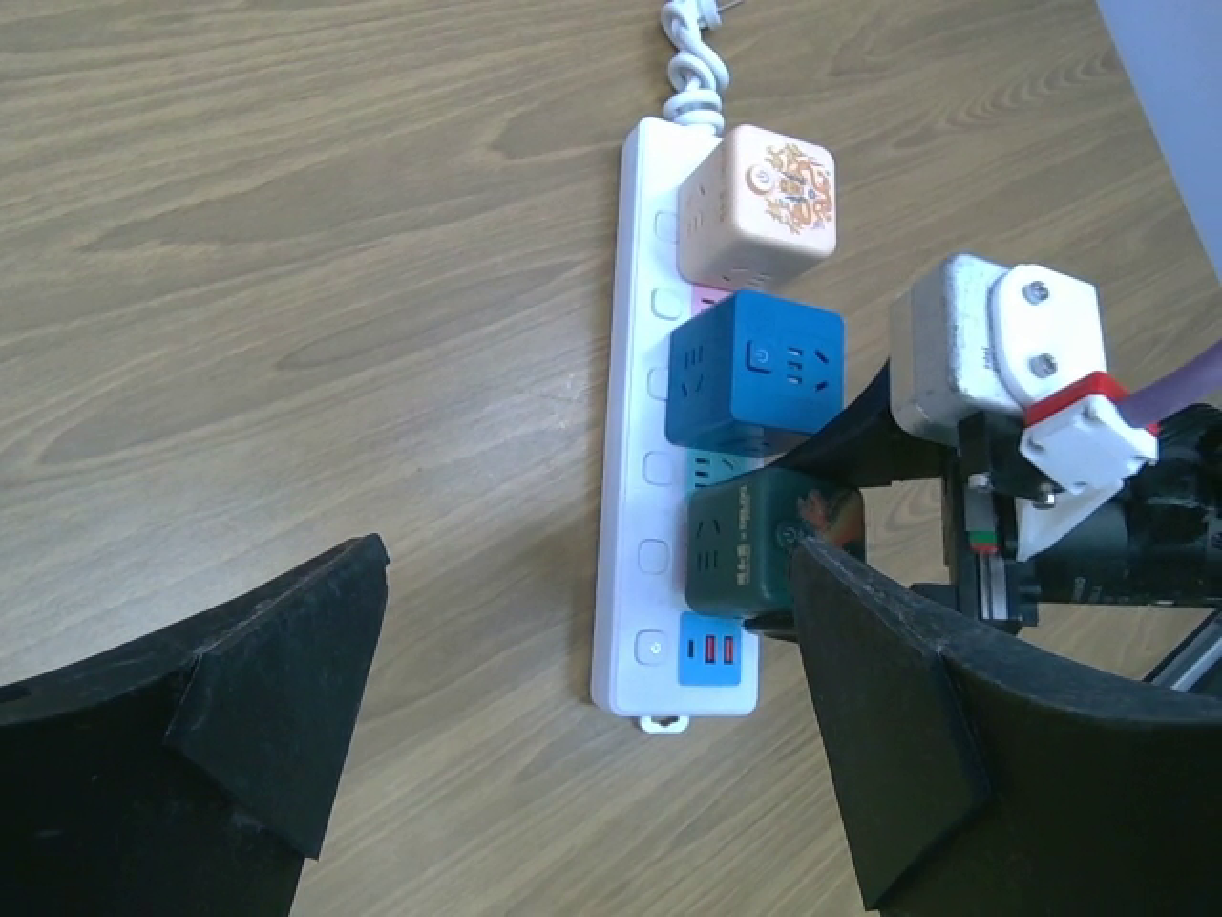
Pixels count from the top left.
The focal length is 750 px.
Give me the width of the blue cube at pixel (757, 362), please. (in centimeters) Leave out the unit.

7.9

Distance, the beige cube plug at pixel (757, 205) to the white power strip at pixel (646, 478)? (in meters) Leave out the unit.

0.132

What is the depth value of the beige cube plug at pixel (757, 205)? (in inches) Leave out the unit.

13.0

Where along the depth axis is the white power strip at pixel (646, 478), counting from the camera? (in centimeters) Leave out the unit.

35.3

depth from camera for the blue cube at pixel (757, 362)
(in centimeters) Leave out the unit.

31.1

